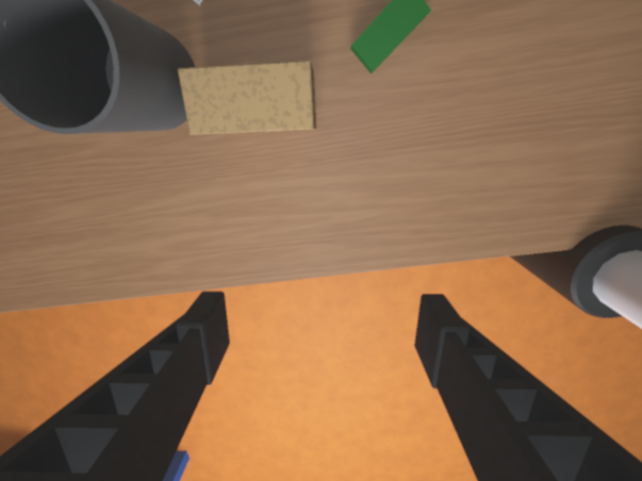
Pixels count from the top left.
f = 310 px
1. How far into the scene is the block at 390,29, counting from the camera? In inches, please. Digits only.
8.9
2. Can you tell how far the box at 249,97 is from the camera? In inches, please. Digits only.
8.3
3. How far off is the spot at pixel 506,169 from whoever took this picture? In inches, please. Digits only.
10.6
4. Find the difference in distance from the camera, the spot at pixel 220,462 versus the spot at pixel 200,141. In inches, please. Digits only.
43.7
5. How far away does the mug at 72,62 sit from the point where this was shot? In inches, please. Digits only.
8.6
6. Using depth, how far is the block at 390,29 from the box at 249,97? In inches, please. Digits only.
4.5
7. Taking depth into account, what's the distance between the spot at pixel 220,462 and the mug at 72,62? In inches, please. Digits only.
65.1
